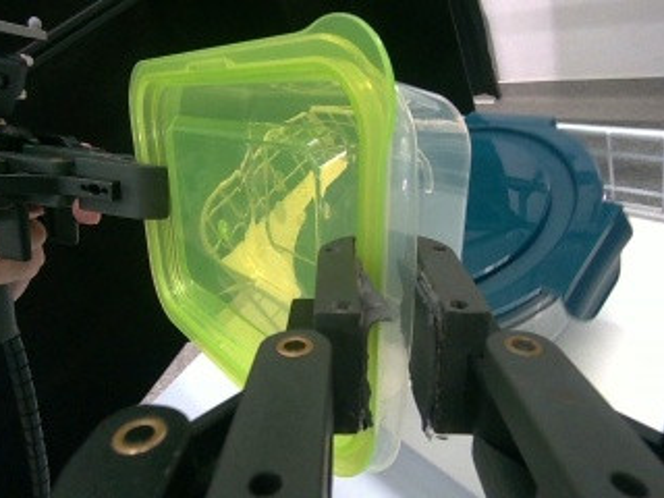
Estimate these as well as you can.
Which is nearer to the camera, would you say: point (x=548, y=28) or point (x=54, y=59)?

Point (x=54, y=59).

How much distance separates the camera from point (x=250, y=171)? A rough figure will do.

20 cm.

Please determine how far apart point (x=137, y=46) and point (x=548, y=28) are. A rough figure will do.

138 cm.

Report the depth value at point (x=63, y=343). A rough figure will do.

122 cm.

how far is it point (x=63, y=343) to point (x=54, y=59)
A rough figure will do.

72 cm.

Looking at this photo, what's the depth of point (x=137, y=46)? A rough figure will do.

109 cm.

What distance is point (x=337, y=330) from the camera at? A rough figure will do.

7 cm.

